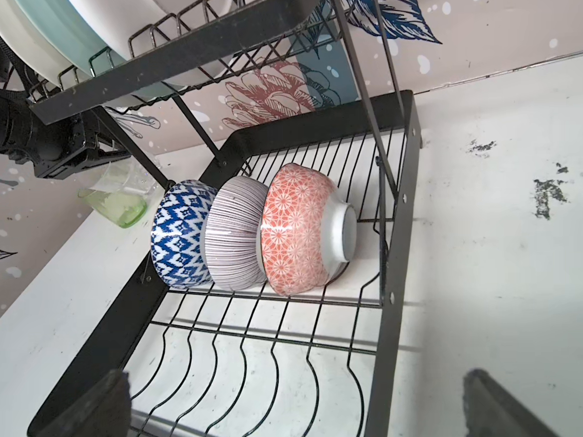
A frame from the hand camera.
- Suppose a robot must pull the blue-and-white bowl seen at column 184, row 205, not push it, so it ends up further off-centre in the image. Which side of the blue-and-white bowl seen at column 184, row 205 should the gripper hold, left or right?
= left
- Measuring sideways from the blue-and-white bowl seen at column 184, row 205, which edge of the frame, right or left, could a ruler reach in the shortest distance?
= left
